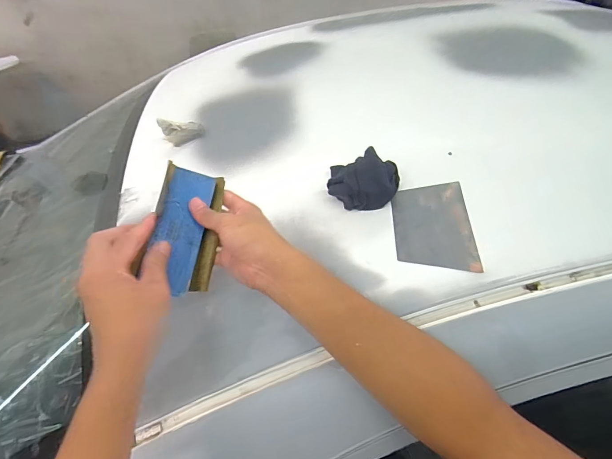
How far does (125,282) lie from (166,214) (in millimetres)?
102

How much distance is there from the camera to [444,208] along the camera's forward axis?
0.47 m

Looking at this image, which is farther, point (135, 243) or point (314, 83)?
point (314, 83)

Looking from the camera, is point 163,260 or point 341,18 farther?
point 341,18

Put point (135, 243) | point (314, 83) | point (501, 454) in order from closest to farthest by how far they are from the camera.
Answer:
1. point (501, 454)
2. point (135, 243)
3. point (314, 83)

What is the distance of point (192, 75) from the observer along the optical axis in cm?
85.3

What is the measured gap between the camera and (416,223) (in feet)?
1.52

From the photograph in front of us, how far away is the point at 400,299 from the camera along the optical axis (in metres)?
0.40

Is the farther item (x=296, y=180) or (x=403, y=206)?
(x=296, y=180)

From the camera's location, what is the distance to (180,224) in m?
0.40

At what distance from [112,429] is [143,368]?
1.91 inches

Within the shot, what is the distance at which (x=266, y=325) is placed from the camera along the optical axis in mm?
421

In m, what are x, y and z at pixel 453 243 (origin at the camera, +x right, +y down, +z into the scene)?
(0.185, 0.018, 0.434)

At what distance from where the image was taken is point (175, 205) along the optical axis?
0.40 m

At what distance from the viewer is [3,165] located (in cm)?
116.1

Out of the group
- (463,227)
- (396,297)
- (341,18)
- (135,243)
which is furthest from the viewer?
(341,18)

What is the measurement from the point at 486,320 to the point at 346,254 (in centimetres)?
17.4

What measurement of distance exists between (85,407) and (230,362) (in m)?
0.16

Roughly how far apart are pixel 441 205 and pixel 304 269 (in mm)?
238

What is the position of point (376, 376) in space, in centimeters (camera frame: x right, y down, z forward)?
(6.5, 13.5, 31.9)

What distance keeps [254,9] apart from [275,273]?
2.55 metres

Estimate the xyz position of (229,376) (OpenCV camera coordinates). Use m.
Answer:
(-0.087, 0.169, 0.403)

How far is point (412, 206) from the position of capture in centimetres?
47.7
